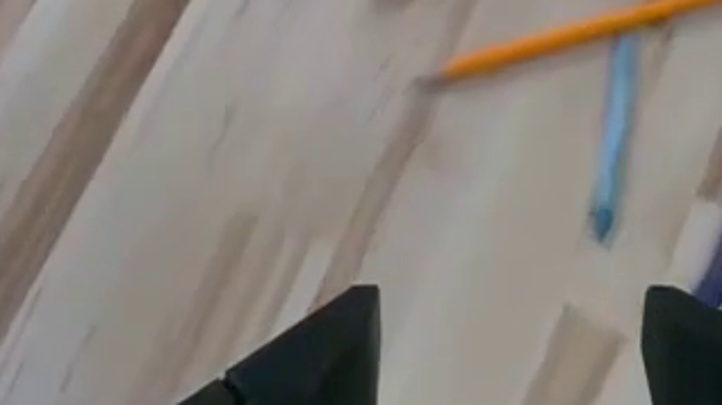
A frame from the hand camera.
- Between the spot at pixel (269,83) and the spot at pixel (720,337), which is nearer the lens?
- It looks like the spot at pixel (720,337) is nearer.
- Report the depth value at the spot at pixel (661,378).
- Estimated at 9 cm.
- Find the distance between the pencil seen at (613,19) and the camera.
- I'd say 30 cm.
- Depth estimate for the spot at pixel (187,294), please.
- 27 cm or so.
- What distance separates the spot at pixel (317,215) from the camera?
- It's about 28 cm away.
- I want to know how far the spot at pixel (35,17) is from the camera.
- The spot at pixel (35,17) sits about 27 cm away.
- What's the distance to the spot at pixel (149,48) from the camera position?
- It's roughly 27 cm from the lens.
